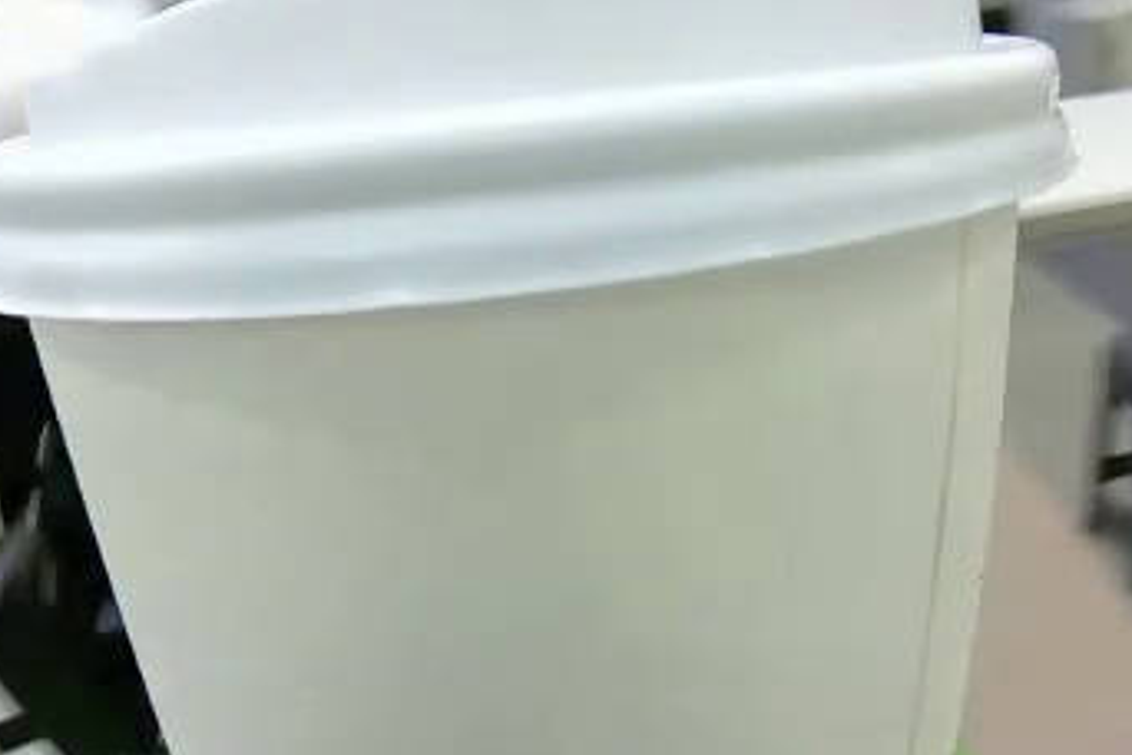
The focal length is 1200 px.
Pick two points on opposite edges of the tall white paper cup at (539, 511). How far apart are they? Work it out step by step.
Real size ≈ 6.2 cm
Endpoints: (94, 518), (987, 505)
Size in the image = √((987 − 94)² + (518 − 505)²) = 893 px
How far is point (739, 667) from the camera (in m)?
0.071
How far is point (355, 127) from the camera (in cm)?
5.9
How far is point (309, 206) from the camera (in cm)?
6.0
